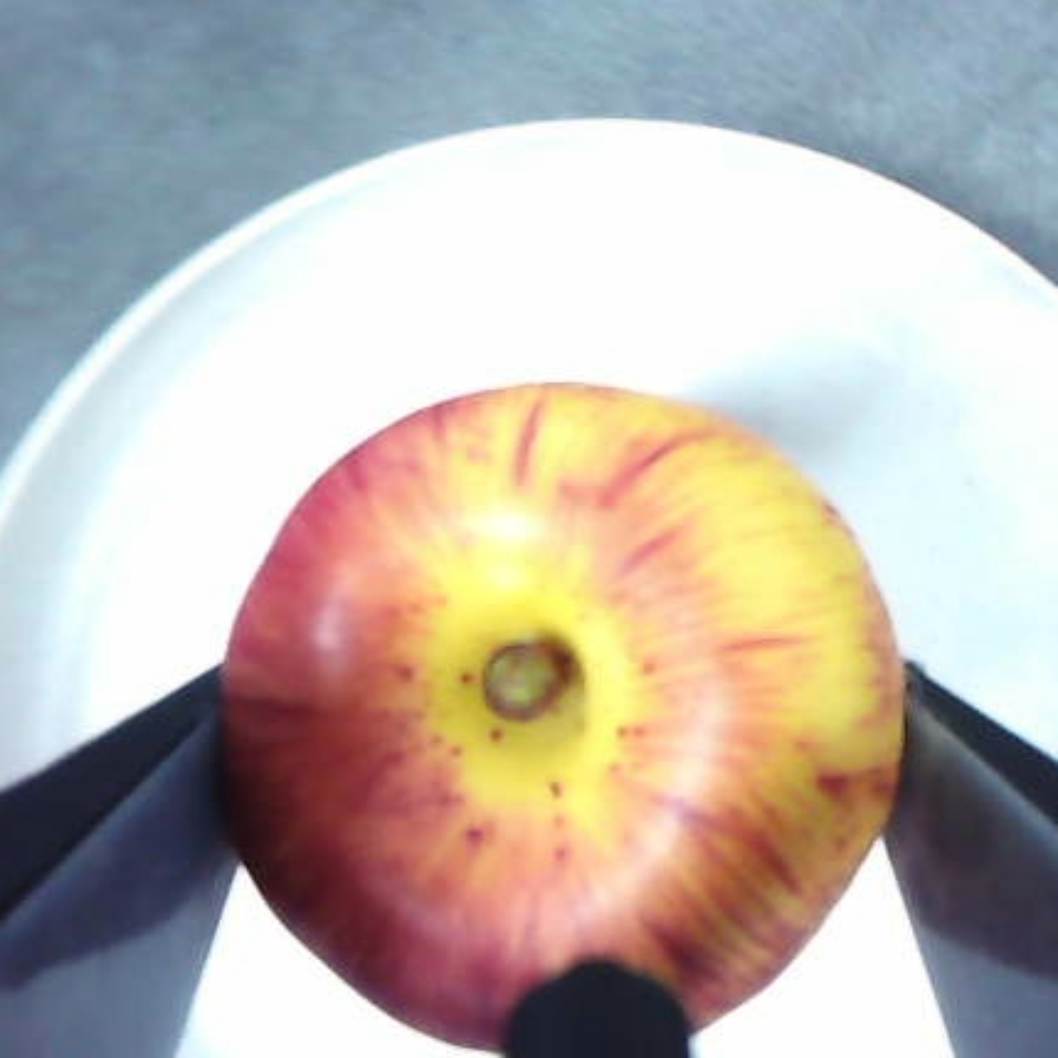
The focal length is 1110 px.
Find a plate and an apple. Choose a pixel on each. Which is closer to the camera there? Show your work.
Plate: pixel (1044, 526), depth ≈ 17.8 cm
Apple: pixel (568, 674), depth ≈ 10.1 cm
Compare the depths: 10.1 < 17.8
Closer: apple
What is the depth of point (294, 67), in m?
0.204
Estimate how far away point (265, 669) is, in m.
0.100
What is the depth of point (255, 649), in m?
0.101
